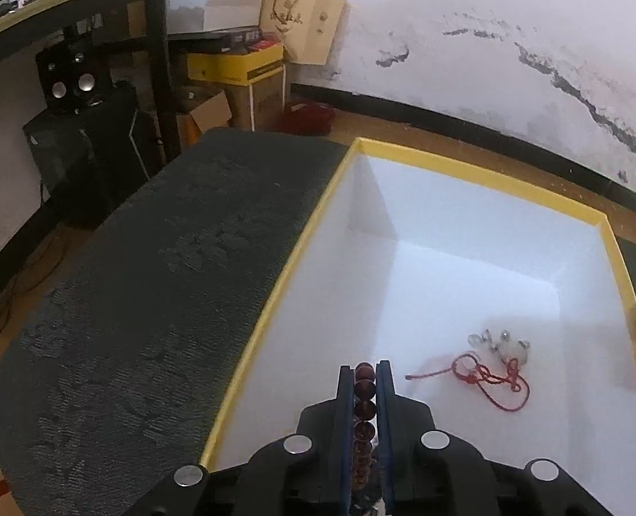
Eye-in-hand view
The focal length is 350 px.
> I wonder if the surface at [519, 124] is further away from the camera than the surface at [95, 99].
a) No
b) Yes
b
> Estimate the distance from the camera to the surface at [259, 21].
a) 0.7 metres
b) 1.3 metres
b
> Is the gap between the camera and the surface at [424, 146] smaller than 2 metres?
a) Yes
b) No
a
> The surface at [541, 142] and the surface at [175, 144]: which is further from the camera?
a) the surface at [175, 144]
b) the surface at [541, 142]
b
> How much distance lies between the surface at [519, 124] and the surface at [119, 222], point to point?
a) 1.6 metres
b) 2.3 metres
a
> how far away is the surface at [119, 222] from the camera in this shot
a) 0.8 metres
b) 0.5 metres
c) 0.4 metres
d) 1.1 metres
c
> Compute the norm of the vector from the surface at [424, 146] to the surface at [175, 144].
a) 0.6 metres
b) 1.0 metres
b
